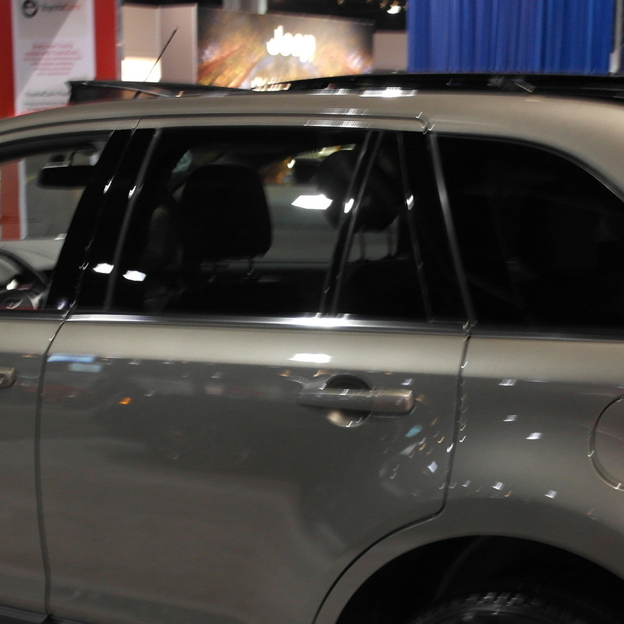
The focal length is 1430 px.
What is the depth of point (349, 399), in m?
2.72
